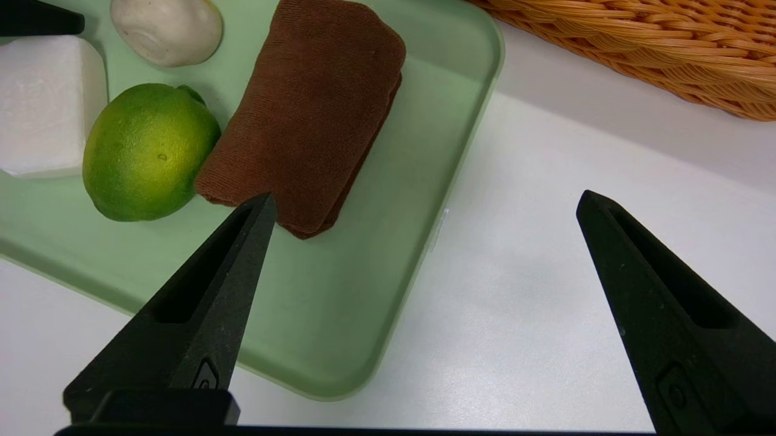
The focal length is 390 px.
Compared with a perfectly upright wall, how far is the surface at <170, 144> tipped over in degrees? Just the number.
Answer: 51
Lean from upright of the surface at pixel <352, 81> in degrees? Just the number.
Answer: 68
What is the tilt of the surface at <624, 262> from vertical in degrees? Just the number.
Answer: 1
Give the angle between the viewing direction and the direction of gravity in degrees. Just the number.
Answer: 6
